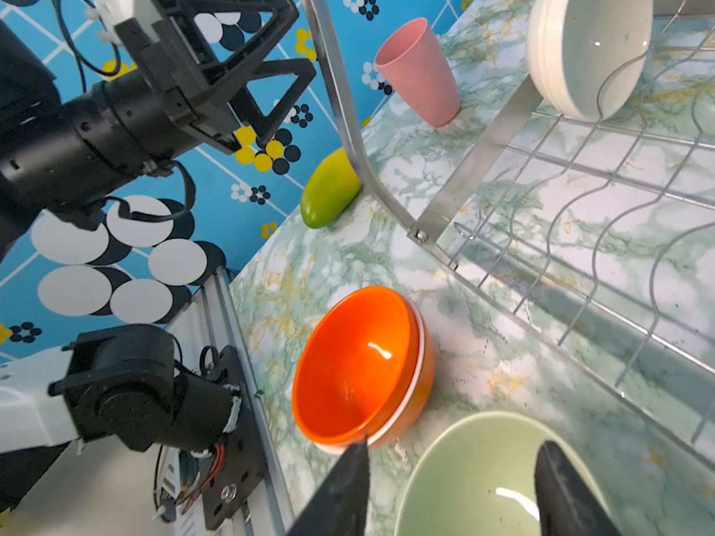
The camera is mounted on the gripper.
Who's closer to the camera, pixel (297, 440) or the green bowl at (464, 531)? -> the green bowl at (464, 531)
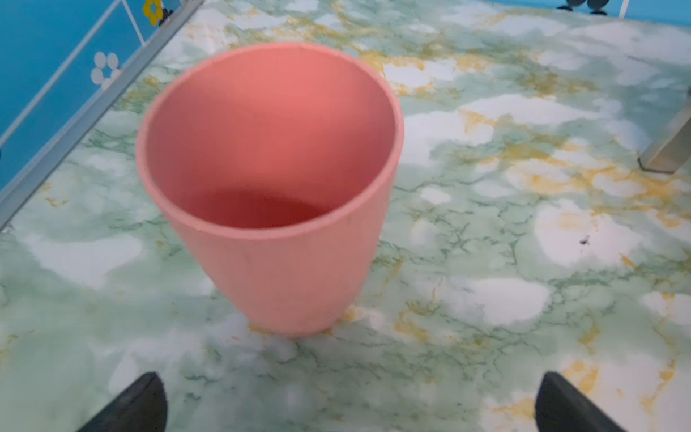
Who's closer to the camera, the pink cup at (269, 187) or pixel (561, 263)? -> the pink cup at (269, 187)
